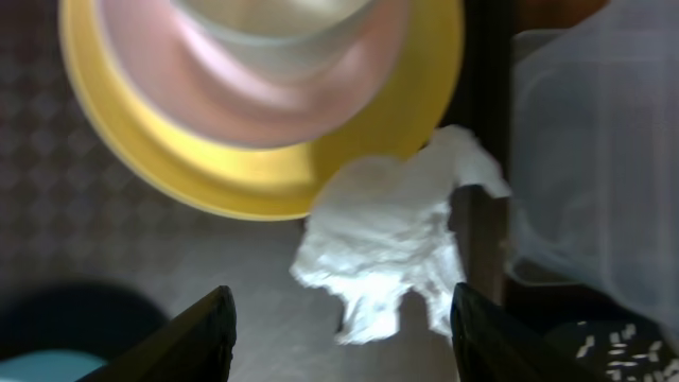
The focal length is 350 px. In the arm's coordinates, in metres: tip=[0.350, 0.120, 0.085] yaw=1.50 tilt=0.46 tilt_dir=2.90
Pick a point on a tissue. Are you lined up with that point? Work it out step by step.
Tissue: pixel (378, 248)
Going straight down, the gripper lands at: (324, 267)
Offset right in the image ≈ 0.025 m
Offset up in the image ≈ 0.009 m
Image right, in the arm's axes = (cos(yaw), sin(yaw)) = (cos(1.50), sin(1.50)) = (0.071, 0.997)
Image up, in the arm's axes = (-sin(yaw), cos(yaw)) = (-0.997, 0.071)
Move = offset right · image right + offset up · image up = 0.025 · (0.071, 0.997) + 0.009 · (-0.997, 0.071) = (-0.007, 0.026) m
Goal = tip + move = (0.350, 0.120) + (-0.007, 0.026) = (0.343, 0.146) m
Distance to move = √((-0.007)² + 0.026²) = 0.027 m
Lined up (within 0.02 m)? 0.027 ≥ 0.02, so no
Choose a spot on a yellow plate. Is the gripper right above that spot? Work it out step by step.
Yellow plate: pixel (241, 184)
Going straight down, the gripper lands at: (324, 267)
Offset right in the image ≈ -0.042 m
Offset up in the image ≈ 0.039 m
Image right, in the arm's axes = (cos(yaw), sin(yaw)) = (cos(1.50), sin(1.50)) = (0.071, 0.997)
Image up, in the arm's axes = (-sin(yaw), cos(yaw)) = (-0.997, 0.071)
Move = offset right · image right + offset up · image up = -0.042 · (0.071, 0.997) + 0.039 · (-0.997, 0.071) = (-0.042, -0.039) m
Goal = tip + move = (0.350, 0.120) + (-0.042, -0.039) = (0.308, 0.081) m
Distance to move = √((-0.042)² + (-0.039)²) = 0.057 m
Lined up (within 0.02 m)? 0.057 ≥ 0.02, so no
